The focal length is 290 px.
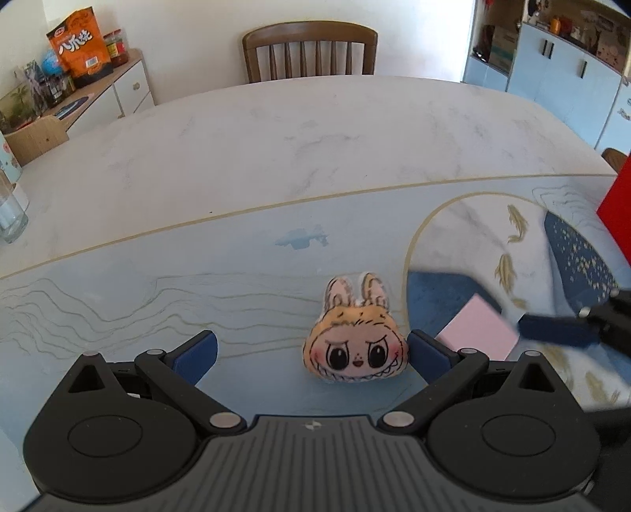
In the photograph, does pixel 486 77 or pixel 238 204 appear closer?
pixel 238 204

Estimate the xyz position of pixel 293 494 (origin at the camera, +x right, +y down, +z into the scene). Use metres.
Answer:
(-0.003, 0.040, 0.039)

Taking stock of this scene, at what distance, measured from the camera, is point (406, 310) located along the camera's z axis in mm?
175

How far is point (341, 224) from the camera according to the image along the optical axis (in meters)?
0.218

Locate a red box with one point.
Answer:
(615, 205)

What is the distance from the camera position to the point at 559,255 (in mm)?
197

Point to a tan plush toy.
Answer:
(357,347)

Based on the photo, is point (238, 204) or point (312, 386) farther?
point (238, 204)

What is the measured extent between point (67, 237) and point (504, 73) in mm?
2970

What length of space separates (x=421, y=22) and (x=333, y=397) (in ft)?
4.199

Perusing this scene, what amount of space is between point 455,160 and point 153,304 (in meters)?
0.309

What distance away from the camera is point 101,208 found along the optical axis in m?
0.244

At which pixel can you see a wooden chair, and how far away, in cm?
(310, 32), 76.6 cm

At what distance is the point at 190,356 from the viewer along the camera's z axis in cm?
10.7

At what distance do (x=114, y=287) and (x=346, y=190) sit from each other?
0.663 ft

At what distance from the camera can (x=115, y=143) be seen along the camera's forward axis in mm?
329

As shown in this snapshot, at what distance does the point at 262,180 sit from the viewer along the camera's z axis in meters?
0.253

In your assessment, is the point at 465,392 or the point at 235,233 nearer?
the point at 465,392

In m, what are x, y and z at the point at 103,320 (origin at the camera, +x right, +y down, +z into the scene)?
(-0.151, 0.042, 0.171)

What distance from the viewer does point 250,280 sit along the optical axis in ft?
0.626
